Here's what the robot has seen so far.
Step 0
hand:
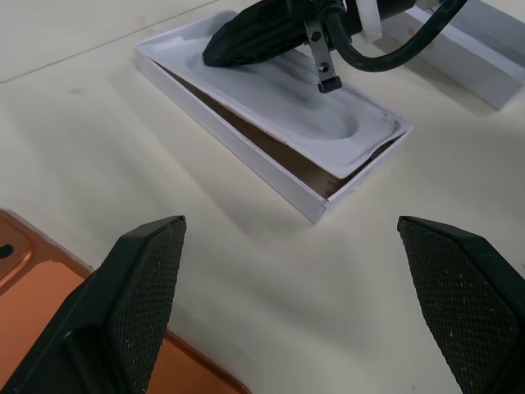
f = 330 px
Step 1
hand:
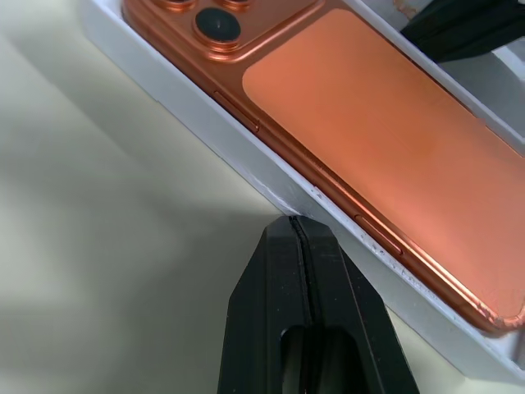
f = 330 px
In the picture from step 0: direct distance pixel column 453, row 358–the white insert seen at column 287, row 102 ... 18.0 cm.
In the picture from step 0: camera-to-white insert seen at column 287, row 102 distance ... 22.0 cm.
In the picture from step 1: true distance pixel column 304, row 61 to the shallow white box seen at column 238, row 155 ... 3.6 cm.
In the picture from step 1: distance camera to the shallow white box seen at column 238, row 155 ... 9.6 cm.
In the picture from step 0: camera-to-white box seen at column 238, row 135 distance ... 19.4 cm.
